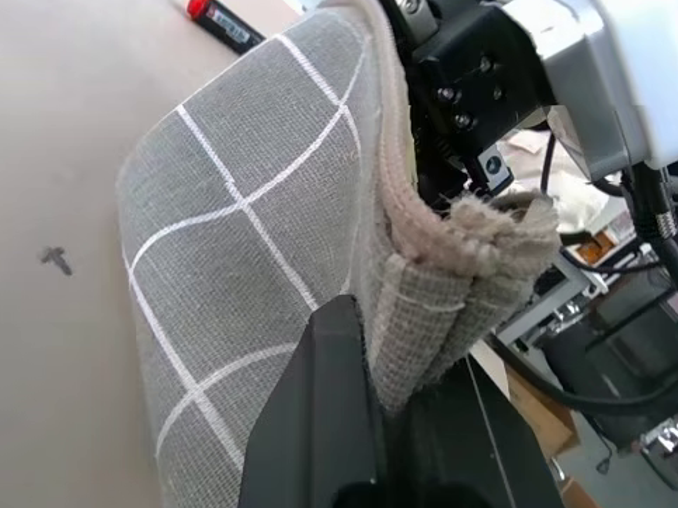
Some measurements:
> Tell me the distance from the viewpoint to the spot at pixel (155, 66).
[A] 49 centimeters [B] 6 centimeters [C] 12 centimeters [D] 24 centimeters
[D]
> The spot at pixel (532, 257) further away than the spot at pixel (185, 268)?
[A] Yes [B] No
[B]
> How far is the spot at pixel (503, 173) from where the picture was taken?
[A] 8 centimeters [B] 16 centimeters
[B]
